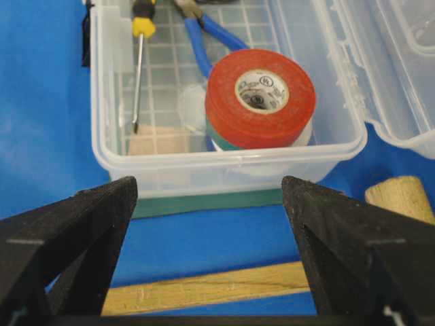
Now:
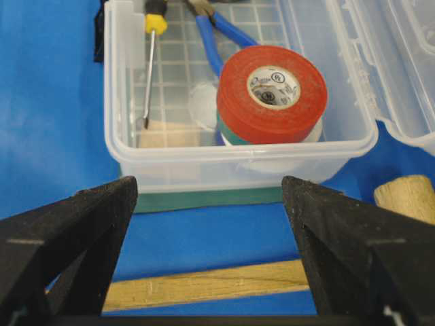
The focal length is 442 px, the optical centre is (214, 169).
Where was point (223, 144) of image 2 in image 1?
[213, 149]
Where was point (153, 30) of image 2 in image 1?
[142, 33]
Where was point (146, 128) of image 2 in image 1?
[135, 133]
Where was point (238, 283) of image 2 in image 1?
[230, 288]
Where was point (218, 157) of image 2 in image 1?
[207, 163]
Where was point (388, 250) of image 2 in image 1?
on the gripper
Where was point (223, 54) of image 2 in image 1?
[212, 57]
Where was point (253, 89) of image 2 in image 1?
[242, 93]
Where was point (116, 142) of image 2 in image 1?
[103, 150]
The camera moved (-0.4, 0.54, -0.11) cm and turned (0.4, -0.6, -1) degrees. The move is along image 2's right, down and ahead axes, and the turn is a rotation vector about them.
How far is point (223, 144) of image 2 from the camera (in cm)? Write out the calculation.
In image 1: (213, 149)
Lens distortion: small
Without the rotation = (213, 149) rotated by (-0.4, 0.6, 1) degrees = (218, 152)
Disparity in y = 152 - 144 = 8 px, too small to triangulate
Depth: about 33.3 cm
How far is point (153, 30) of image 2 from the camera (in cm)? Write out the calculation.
In image 1: (142, 33)
Lens distortion: small
Without the rotation = (142, 33) rotated by (-0.4, 0.6, 1) degrees = (149, 35)
Disparity in y = 35 - 30 = 5 px, too small to triangulate
Depth: about 39.5 cm
